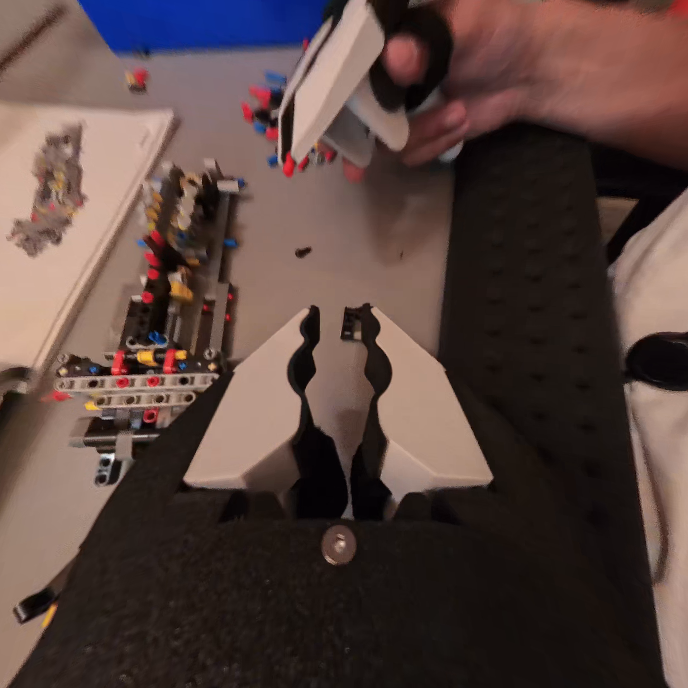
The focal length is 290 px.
Of the two, the spot at (499, 64) and the spot at (577, 96), which one is farther back?
Answer: The spot at (577, 96) lies farther out.
Can you see whether the spot at (538, 35) or the spot at (402, 19) is farther from the camera?
Answer: I'd go with the spot at (538, 35).
Report the depth value at the spot at (427, 147). Give it in centimetres.
Answer: Looks like 20.2 cm.
How far away does the spot at (56, 60) sit from the point where this was shot (centimetres)?
Answer: The spot at (56, 60) sits about 32.4 cm away.
What's the distance from my viewpoint to the spot at (246, 382) (centimetres)?
Answer: Maybe 9.1 cm.
Let me check the distance from the spot at (538, 35) to the spot at (56, 60). Give it in centimetres.
Answer: Approximately 48.4 cm.
